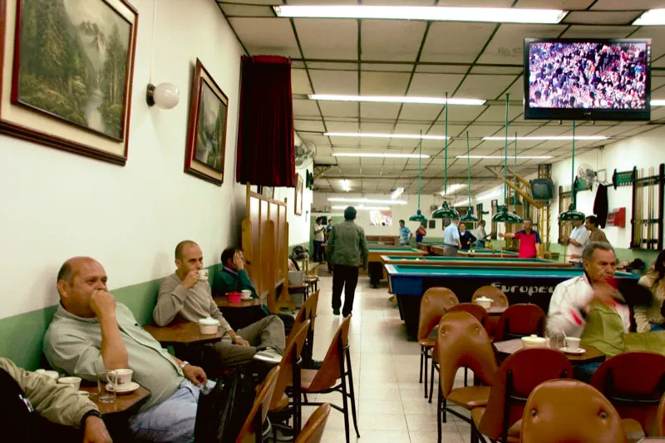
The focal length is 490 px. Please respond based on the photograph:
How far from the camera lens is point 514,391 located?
2396mm

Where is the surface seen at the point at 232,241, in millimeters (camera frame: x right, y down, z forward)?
(-1205, 240, 5906)

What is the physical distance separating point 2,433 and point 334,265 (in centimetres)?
659

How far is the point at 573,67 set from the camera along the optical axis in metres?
4.75

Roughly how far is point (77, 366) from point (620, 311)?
316 centimetres

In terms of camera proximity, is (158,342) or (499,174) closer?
(158,342)

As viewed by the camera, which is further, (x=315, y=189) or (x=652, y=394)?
(x=315, y=189)

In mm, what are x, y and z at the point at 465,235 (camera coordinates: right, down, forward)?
(3877, 411, 14266)

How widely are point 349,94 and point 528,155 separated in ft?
22.9

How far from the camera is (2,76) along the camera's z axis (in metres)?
1.86

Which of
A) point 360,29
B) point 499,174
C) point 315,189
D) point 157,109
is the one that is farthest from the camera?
point 315,189

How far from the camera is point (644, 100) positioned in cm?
474

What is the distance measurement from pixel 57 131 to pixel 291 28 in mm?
3553

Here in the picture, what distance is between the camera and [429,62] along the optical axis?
6164mm

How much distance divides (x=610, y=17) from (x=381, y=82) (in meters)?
2.96

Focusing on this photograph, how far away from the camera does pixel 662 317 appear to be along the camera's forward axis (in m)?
3.77

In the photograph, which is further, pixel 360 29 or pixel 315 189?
pixel 315 189

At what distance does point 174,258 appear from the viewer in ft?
12.8

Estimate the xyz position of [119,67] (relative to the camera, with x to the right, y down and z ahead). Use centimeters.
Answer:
(-122, -88, 280)

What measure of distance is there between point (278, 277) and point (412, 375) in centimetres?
317

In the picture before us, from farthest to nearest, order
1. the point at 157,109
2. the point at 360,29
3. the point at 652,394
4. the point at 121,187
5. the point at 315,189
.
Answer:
the point at 315,189, the point at 360,29, the point at 157,109, the point at 121,187, the point at 652,394

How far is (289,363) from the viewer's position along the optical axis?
2.81 meters

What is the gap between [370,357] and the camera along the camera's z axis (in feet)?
18.2
